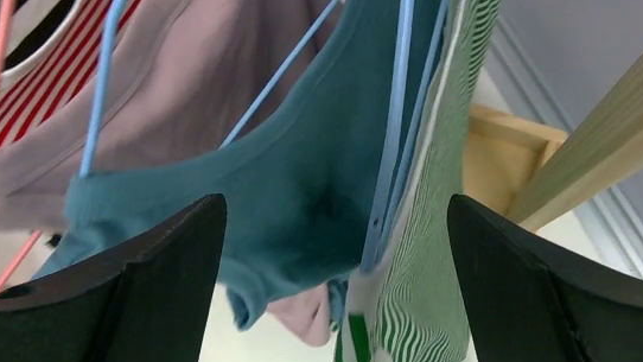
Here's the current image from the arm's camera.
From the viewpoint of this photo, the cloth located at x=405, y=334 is 24 cm away.
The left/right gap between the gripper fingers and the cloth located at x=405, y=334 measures 3 cm right.
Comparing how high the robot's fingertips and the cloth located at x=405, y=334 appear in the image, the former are higher.
